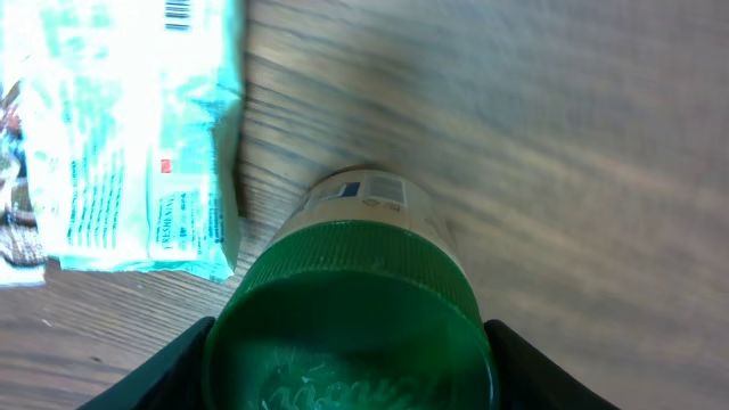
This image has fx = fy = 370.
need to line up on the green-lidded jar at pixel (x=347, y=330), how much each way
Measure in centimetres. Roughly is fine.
0 centimetres to the left and 2 centimetres up
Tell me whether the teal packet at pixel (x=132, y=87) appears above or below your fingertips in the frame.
above
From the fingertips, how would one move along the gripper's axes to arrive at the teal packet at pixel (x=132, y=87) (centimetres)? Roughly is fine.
8 centimetres to the left, 6 centimetres up and 6 centimetres forward
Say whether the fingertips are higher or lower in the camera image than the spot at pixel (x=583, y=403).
higher
